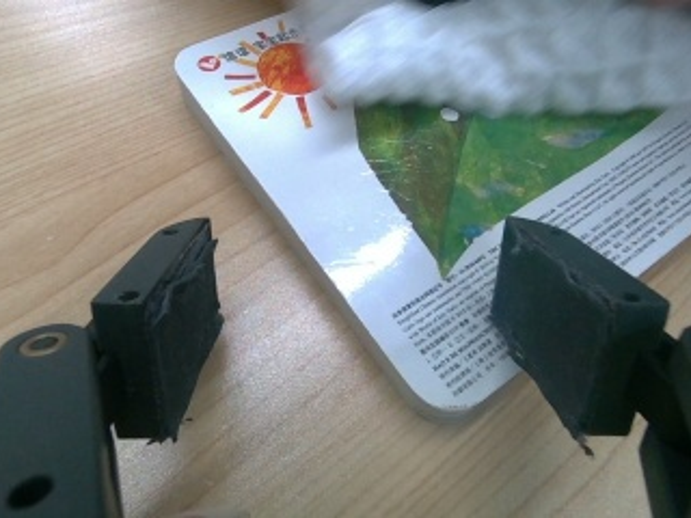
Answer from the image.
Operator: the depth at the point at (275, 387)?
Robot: The point at (275, 387) sits about 105 millimeters away.
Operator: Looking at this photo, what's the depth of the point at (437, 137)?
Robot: The depth is 132 millimeters.
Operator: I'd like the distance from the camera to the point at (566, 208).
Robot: It's about 124 millimeters away.
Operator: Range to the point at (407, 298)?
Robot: Depth: 107 millimeters.
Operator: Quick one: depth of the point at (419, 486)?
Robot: 98 millimeters, roughly.
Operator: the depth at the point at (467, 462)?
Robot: Close to 102 millimeters.
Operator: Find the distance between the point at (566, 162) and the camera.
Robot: Looks like 132 millimeters.
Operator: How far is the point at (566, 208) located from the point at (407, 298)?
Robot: ~52 millimeters
